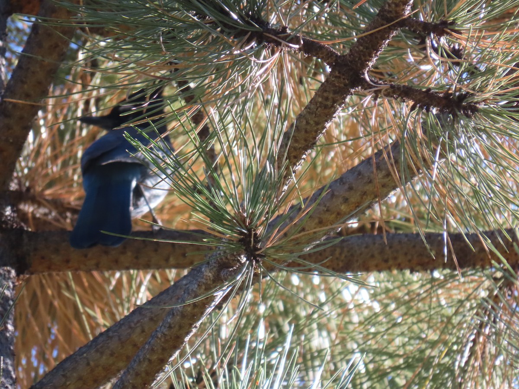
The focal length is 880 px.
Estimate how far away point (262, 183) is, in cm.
75.3
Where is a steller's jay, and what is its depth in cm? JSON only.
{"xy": [120, 173], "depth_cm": 135.6}
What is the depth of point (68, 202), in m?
1.299
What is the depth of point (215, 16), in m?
0.778
